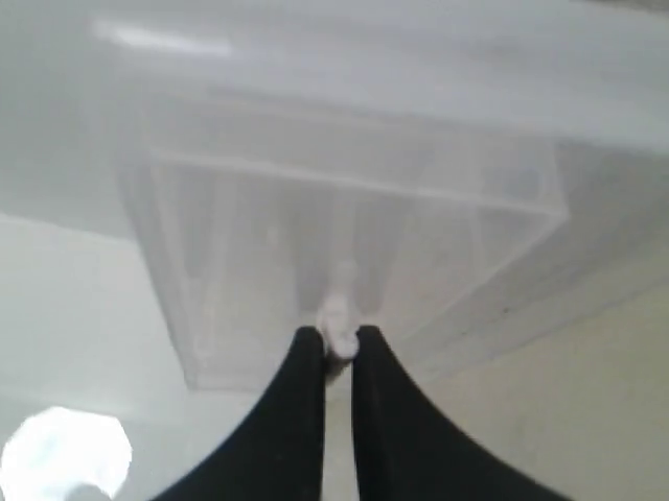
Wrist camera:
spatial distance pixel <310, 404> to pixel <312, 341> (cm): 2.4
pixel <310, 404> camera depth (cm): 8.4
depth of pixel <391, 410> (cm): 8.2
pixel <312, 341> depth (from camera) (cm): 10.7
far object pixel <620, 51> vs pixel <666, 281>: pixel <666, 281>
